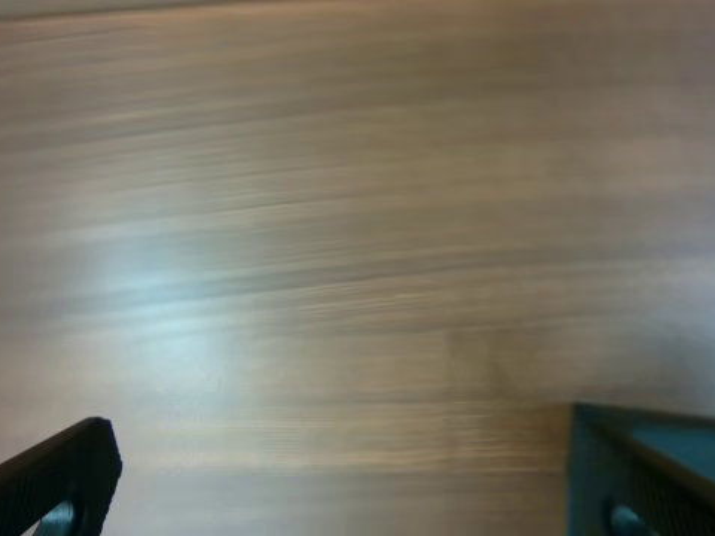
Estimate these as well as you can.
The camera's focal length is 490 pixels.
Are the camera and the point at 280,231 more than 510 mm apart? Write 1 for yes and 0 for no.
0

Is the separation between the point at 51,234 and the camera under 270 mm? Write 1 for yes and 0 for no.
0

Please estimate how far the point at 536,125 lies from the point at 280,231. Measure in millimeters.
Around 218 mm.

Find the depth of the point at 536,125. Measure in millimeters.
Around 382 mm.

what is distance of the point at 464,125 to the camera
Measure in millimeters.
Around 385 mm.

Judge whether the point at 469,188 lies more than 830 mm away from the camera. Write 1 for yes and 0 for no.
0

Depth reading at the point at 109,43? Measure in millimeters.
Around 408 mm.

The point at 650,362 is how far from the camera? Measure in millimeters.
Around 358 mm.

